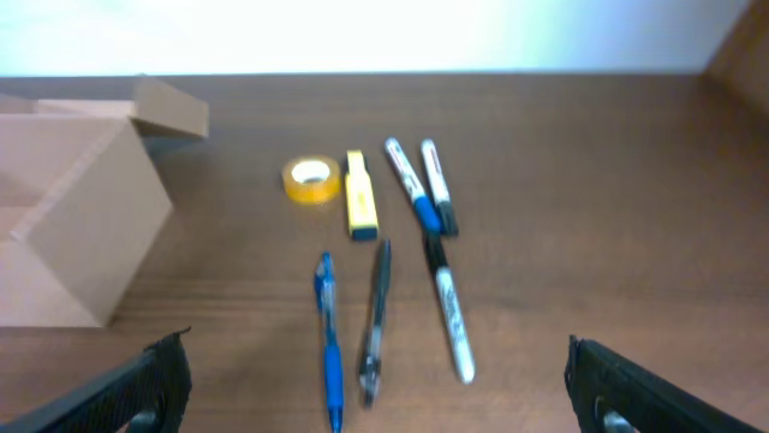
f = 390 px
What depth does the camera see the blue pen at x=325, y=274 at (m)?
0.318
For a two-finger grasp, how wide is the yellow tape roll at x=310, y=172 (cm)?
5.6
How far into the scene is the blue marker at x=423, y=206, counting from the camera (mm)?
367
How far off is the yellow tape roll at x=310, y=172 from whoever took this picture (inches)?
15.7
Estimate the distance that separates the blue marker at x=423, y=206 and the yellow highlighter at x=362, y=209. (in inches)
2.3
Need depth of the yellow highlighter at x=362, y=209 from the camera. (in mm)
362
